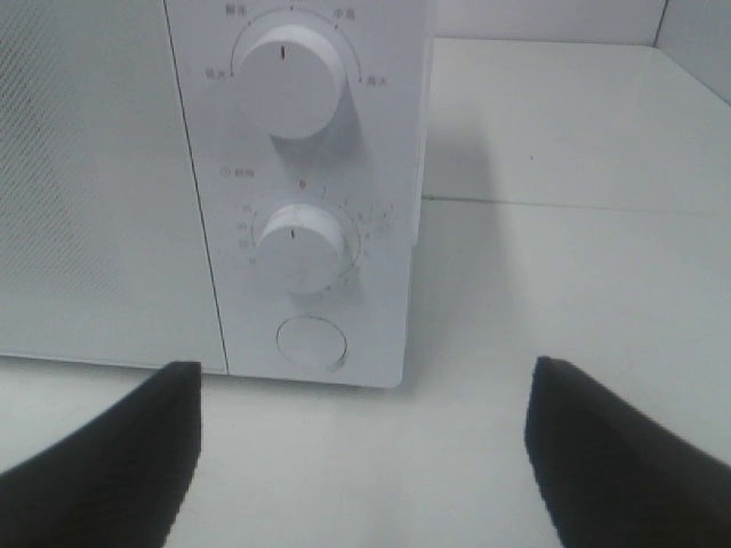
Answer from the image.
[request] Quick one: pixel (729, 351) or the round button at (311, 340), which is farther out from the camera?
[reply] I think pixel (729, 351).
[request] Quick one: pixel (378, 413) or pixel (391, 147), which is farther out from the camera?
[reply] I think pixel (378, 413).
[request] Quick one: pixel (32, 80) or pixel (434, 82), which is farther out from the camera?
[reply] I think pixel (434, 82).
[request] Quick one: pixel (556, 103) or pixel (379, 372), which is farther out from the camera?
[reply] I think pixel (556, 103).
